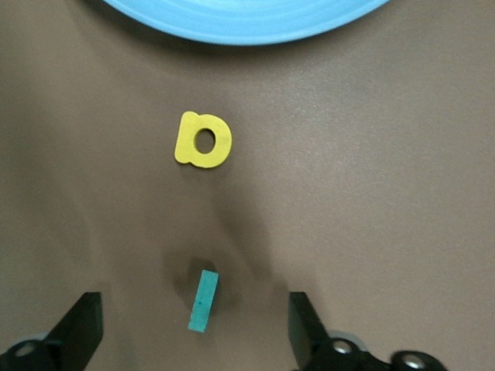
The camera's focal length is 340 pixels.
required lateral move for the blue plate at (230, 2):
Right
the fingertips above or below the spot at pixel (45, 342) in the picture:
Above
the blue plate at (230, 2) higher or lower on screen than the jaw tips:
Higher
